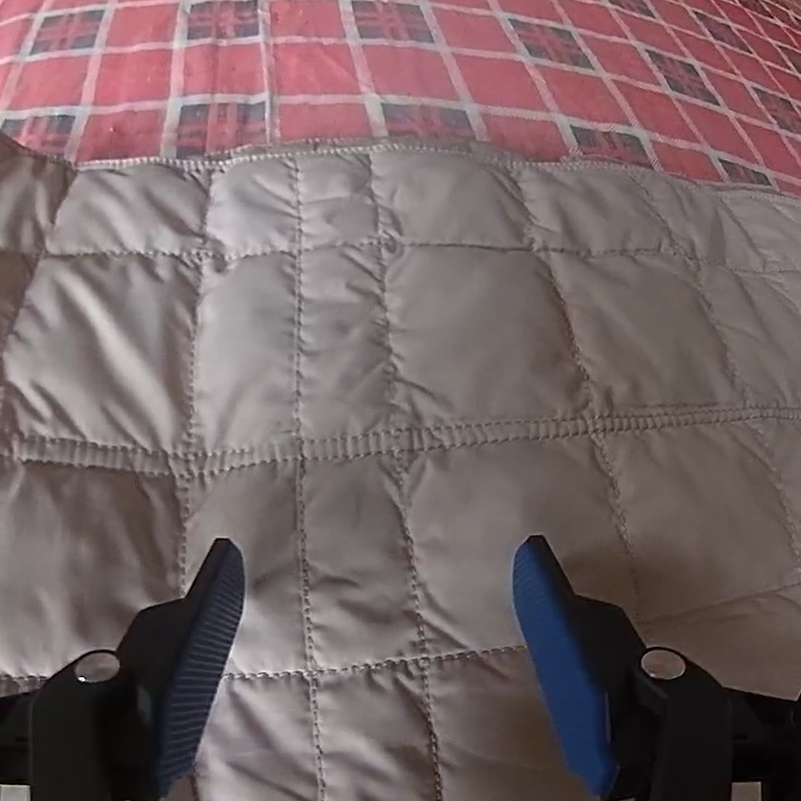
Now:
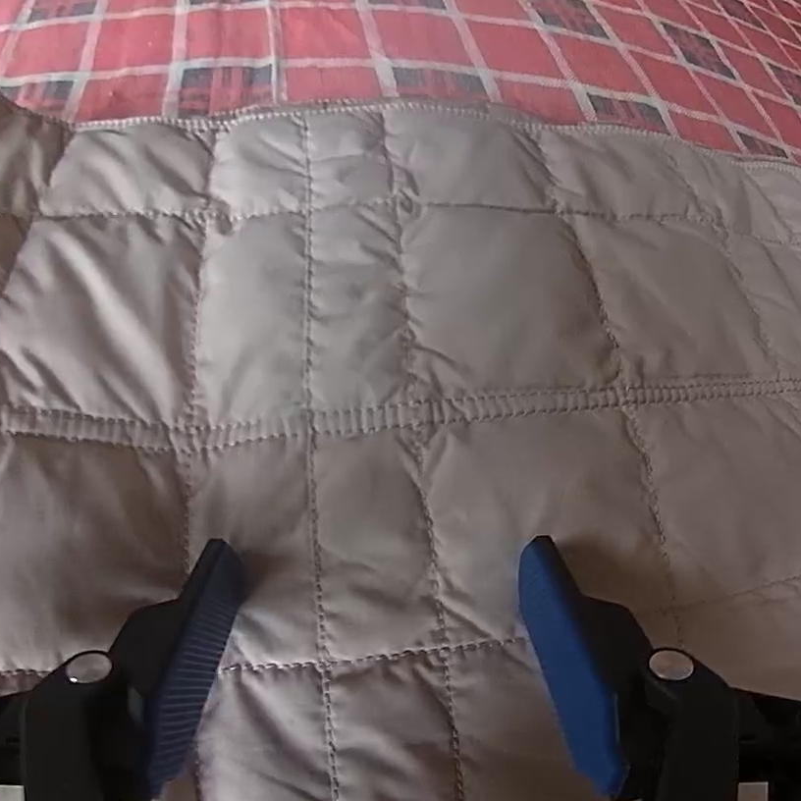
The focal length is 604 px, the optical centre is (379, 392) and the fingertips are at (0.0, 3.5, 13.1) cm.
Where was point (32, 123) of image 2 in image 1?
[37, 164]
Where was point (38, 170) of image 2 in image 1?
[44, 210]
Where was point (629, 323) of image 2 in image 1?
[599, 356]
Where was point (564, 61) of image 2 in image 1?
[549, 93]
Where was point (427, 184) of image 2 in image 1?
[410, 224]
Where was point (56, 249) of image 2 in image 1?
[62, 287]
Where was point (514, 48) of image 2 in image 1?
[501, 81]
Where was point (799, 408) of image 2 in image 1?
[764, 434]
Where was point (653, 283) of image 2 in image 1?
[623, 317]
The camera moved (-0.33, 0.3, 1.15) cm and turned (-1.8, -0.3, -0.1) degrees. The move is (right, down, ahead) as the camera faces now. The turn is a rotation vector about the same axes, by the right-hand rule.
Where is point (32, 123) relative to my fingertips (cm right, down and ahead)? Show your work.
Match in image 1: (37, 164)
Lens distortion: too large to triangulate
Depth: about 15.1 cm
Right of the camera: about -10.7 cm
Down from the camera: about -8.4 cm
Offset = (right, down, depth) - fingertips = (-10.7, -8.4, 15.1) - (0.0, 3.5, 13.1) = (-10.7, -11.9, 2.0) cm
Would closing now pinch that exact spot? no
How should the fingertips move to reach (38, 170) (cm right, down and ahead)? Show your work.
Match in image 1: (44, 210)
Lens distortion: too large to triangulate
Depth: about 14.8 cm
Right of the camera: about -10.0 cm
Down from the camera: about -6.5 cm
Offset = (right, down, depth) - fingertips = (-10.0, -6.5, 14.8) - (0.0, 3.5, 13.1) = (-10.0, -10.0, 1.7) cm
Would closing now pinch that exact spot? no
